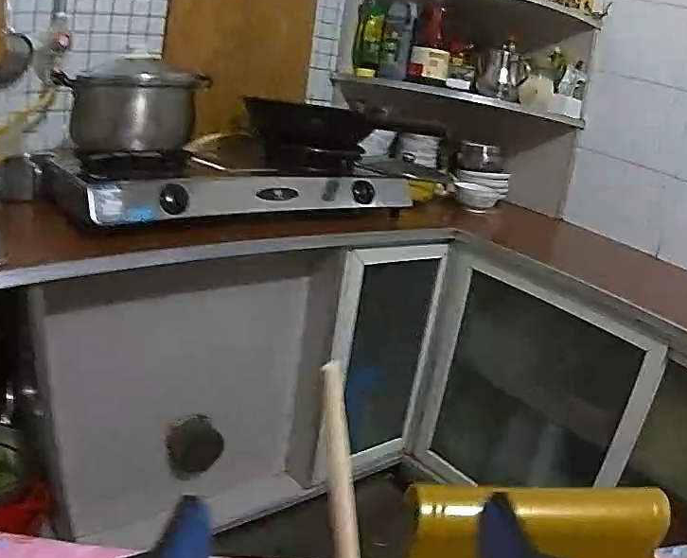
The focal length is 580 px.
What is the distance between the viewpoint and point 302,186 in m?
1.115

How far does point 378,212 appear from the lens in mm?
1291

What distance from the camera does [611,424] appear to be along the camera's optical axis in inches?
42.04

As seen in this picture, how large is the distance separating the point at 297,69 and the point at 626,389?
3.861ft

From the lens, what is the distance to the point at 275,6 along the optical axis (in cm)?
146.2

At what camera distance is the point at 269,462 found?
131.3cm

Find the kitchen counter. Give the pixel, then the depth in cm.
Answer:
[201, 244], 92.8 cm

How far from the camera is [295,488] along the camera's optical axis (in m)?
1.339

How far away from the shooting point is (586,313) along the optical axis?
108.5 cm

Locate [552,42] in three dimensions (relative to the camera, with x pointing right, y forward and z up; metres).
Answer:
(0.637, 1.637, 0.754)

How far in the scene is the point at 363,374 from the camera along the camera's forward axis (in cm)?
132.7

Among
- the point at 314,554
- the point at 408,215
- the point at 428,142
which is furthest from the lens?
the point at 428,142

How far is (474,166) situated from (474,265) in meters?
0.577

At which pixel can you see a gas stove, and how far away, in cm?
(229, 187), 101.5 cm

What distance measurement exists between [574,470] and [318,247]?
2.367ft

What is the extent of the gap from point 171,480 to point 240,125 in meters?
0.916

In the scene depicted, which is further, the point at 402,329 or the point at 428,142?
the point at 428,142

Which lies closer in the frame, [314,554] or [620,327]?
[620,327]

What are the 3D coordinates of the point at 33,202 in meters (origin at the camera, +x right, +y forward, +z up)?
(-0.644, 1.099, 0.178)
